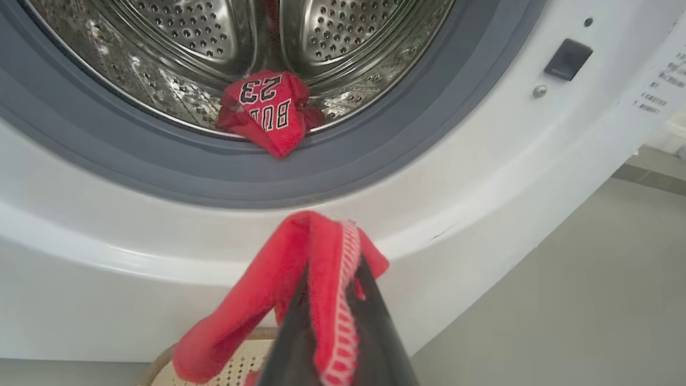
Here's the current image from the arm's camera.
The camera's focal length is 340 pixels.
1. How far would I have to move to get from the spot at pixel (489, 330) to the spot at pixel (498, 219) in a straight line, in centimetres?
46.5
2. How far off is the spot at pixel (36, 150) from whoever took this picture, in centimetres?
21.5
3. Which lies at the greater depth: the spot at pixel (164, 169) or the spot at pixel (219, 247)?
spot at pixel (219, 247)
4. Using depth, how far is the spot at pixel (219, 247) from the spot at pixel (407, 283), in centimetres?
19.4
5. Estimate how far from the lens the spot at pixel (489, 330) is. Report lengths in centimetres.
65.7
